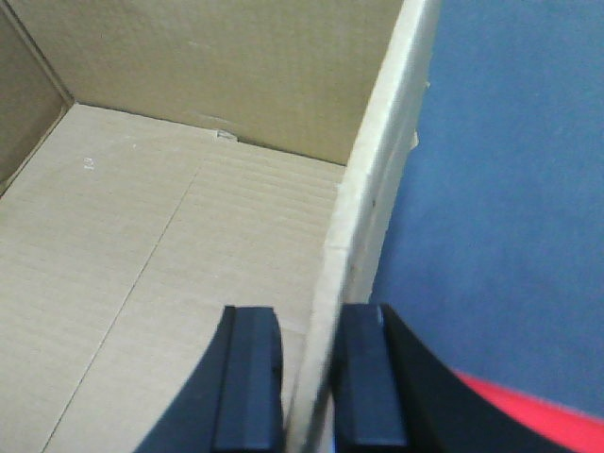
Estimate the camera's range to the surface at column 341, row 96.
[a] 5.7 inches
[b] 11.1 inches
[b]
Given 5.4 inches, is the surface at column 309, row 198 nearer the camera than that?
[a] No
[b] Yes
[a]
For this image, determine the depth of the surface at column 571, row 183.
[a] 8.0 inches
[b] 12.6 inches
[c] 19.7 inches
[c]
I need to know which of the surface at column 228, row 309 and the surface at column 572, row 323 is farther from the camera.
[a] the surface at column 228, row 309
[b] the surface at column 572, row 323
[b]
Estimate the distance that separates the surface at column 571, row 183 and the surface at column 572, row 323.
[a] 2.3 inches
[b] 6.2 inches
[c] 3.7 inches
[b]
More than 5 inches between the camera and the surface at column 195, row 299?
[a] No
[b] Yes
[b]
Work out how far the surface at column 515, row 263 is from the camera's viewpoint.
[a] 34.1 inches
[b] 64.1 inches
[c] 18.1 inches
[c]
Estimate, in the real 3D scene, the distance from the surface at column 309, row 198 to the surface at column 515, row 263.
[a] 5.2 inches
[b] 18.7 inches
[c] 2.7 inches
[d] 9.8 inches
[d]
